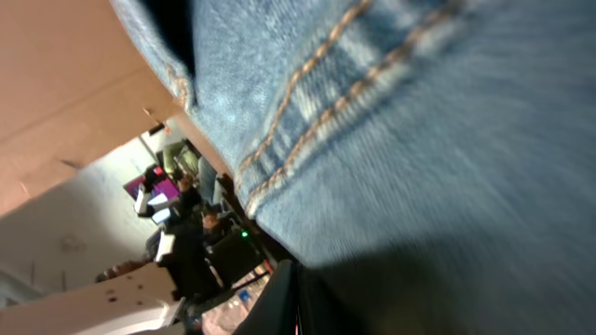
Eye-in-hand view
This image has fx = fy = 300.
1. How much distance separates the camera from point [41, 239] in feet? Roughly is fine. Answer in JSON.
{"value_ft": 12}
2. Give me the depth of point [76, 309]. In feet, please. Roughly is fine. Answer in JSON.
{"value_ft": 1}
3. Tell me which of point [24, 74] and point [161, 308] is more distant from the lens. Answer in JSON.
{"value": "point [24, 74]"}
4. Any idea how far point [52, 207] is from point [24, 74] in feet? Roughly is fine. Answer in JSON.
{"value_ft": 13}
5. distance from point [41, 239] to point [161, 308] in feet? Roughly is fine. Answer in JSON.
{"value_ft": 15}
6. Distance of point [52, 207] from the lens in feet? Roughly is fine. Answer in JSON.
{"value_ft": 12}
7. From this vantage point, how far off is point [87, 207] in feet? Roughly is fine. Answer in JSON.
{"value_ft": 13}
